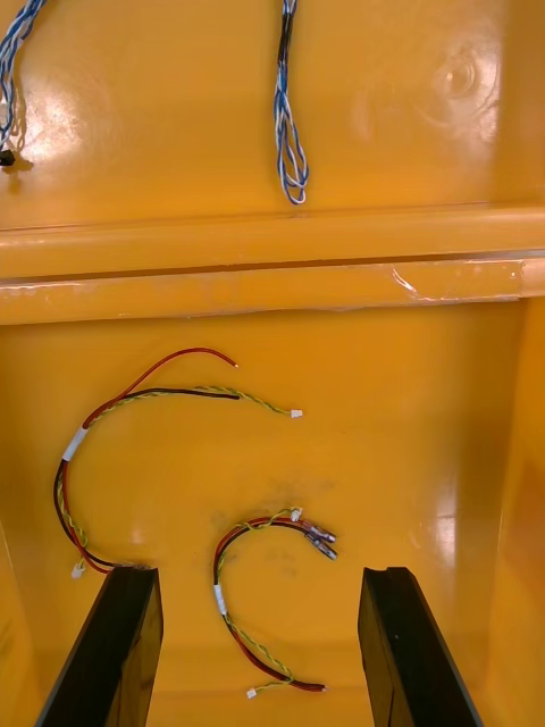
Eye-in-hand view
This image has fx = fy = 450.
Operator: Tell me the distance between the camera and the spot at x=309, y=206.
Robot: 217 mm or so.
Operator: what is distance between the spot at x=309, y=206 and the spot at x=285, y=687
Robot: 309 mm
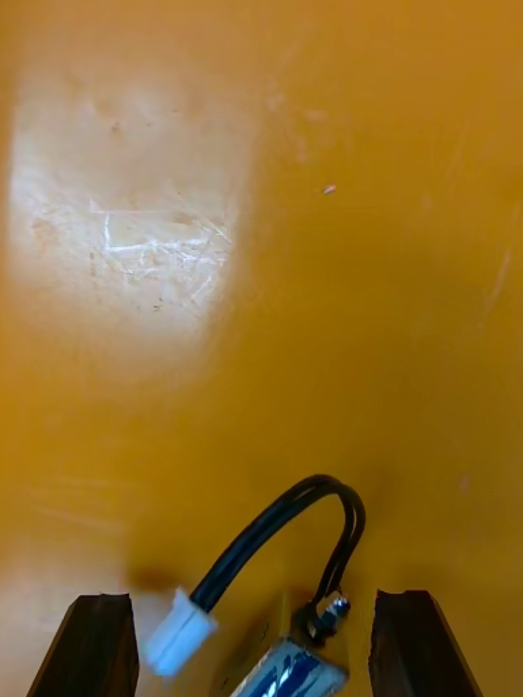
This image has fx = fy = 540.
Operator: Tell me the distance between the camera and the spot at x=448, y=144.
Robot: 104 mm or so.
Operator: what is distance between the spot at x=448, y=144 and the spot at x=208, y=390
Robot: 68 mm
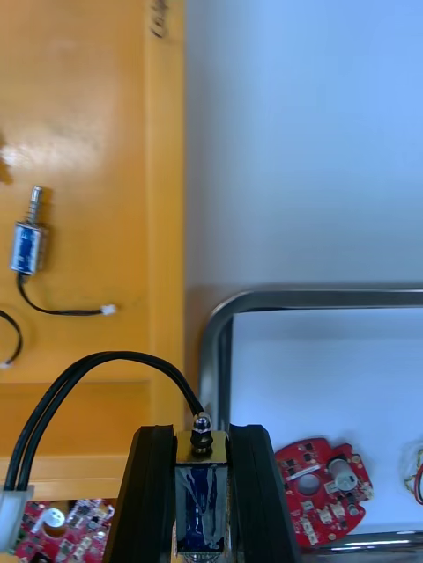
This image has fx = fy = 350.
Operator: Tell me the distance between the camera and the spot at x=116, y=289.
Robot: 230 mm or so.
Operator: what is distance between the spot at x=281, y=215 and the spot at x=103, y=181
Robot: 115 mm
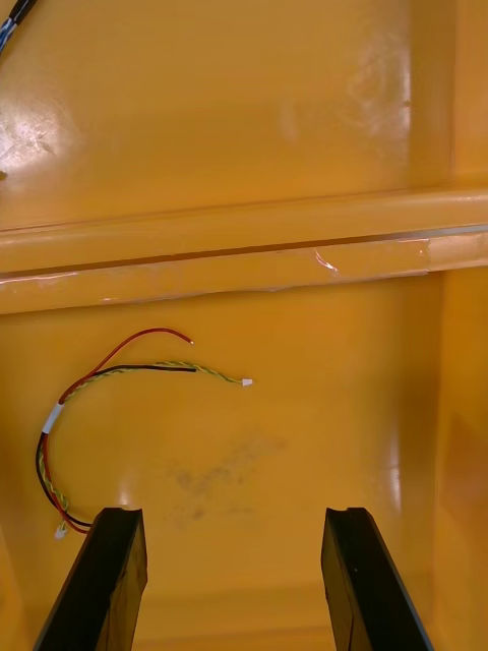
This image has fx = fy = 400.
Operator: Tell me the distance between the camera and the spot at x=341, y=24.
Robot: 202 mm or so.
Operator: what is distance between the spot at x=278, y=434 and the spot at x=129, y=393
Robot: 98 mm
